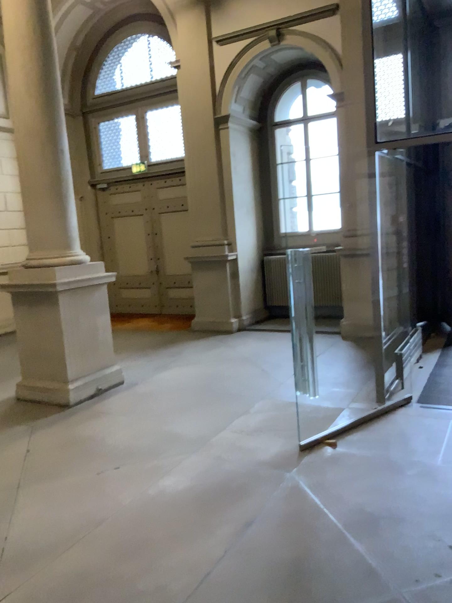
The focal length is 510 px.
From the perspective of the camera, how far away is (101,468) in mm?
3783

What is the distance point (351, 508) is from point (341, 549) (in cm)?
40

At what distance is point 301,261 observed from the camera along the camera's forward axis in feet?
12.4

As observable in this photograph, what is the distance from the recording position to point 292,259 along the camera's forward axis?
3771 millimetres

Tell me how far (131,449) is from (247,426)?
998 millimetres

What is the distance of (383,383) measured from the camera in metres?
4.64

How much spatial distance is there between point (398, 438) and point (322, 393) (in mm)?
1075

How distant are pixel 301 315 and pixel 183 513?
5.23 ft

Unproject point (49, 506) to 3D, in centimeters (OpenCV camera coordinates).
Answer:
(-116, 135, 330)

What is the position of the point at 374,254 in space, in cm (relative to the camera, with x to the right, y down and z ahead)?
(133, -41, 457)

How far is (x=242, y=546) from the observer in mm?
2750

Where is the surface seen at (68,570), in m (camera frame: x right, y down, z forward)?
(-0.83, 1.42, 2.65)

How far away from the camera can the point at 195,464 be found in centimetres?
376

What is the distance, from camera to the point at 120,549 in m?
2.81

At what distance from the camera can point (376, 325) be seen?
4.66 meters

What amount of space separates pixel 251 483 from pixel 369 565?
42.0 inches

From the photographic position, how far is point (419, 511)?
2.95 metres
